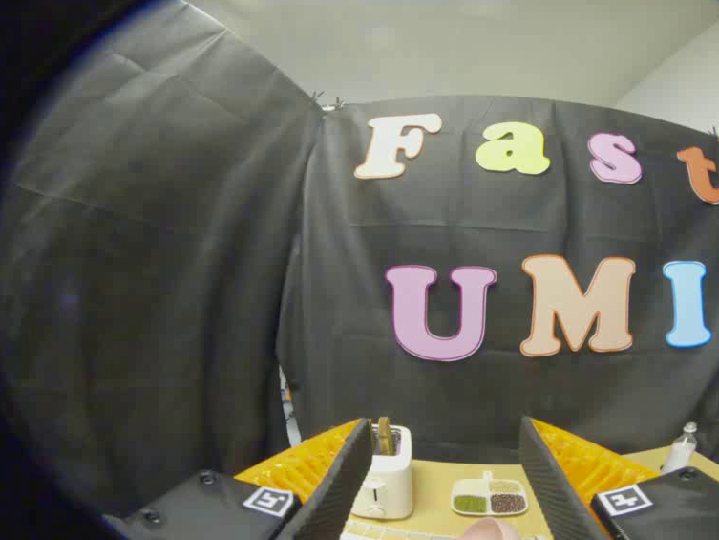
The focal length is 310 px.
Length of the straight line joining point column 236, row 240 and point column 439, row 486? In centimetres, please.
89.4 cm.
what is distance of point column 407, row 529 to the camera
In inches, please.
15.6 in.
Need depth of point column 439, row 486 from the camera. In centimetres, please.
55.8 cm.
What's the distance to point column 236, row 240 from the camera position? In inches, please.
33.0 in.
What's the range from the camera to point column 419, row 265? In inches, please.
36.1 in.
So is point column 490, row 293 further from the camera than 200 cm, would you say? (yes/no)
No.
